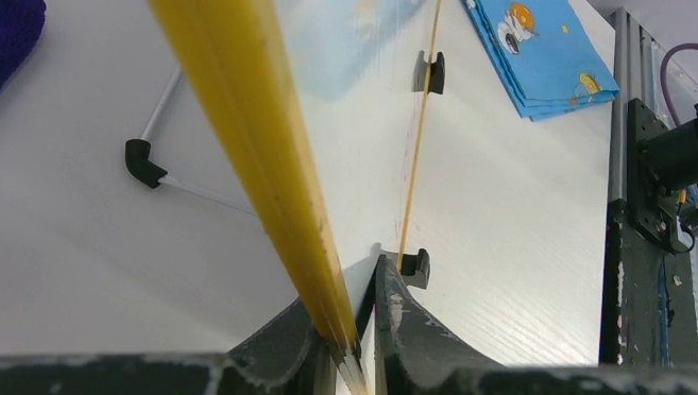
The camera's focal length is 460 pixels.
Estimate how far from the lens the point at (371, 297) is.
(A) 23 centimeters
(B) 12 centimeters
B
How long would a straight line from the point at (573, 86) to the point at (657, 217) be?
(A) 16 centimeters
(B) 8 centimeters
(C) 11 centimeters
A
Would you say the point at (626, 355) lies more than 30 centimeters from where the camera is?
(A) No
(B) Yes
B
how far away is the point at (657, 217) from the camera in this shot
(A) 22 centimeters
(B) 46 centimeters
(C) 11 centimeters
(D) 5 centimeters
B
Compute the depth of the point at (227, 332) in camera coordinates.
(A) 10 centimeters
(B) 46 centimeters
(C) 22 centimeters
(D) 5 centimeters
C
